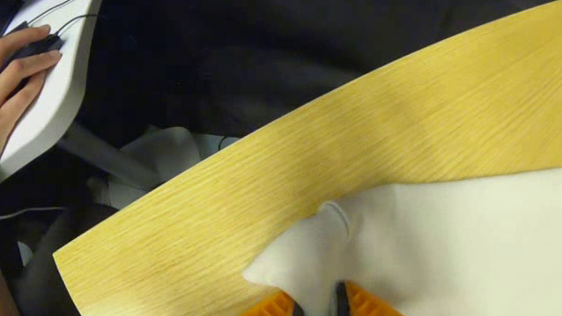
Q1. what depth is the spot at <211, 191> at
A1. 15.1 centimeters

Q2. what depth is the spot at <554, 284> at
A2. 10.4 centimeters

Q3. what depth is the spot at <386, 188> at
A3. 13.9 centimeters

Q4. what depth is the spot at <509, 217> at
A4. 12.5 centimeters

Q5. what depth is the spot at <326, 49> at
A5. 74.1 centimeters

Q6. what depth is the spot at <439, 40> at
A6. 62.4 centimeters

